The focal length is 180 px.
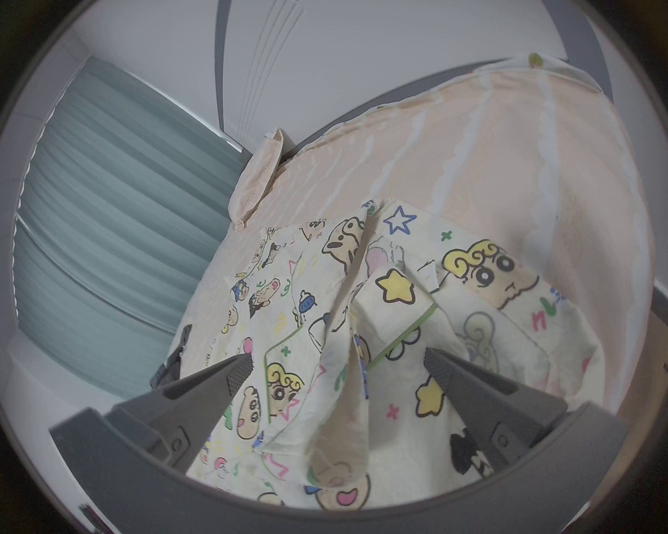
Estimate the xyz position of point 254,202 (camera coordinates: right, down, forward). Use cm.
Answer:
(-29.8, -24.5, 62.5)

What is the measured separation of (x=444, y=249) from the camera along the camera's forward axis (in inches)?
3.79

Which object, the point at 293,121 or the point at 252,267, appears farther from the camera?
the point at 293,121

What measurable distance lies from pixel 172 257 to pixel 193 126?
3.579ft

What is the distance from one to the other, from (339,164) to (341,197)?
0.343ft

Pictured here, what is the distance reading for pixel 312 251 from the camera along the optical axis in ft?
0.533

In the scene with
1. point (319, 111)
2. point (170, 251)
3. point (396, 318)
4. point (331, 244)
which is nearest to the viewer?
point (396, 318)

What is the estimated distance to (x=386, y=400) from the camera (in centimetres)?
8.4

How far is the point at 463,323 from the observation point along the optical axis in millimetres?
75

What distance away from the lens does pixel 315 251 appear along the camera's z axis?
158 mm

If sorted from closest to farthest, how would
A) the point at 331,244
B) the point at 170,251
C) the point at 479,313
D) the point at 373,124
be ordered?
the point at 479,313, the point at 331,244, the point at 373,124, the point at 170,251

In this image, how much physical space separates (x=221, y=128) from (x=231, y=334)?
1.265 meters

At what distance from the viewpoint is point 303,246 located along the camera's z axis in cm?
19.9

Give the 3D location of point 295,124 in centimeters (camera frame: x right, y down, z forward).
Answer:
(-12.5, -46.7, 48.6)

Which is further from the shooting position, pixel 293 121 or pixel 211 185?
pixel 211 185

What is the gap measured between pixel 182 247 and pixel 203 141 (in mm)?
885

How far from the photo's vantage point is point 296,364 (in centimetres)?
13.0

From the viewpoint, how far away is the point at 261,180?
623mm

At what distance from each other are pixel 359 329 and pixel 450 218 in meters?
0.097

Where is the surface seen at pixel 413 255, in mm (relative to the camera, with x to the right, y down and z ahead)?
(53, -8, 114)

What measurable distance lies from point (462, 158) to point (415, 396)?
179 millimetres

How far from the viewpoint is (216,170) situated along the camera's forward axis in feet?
3.950
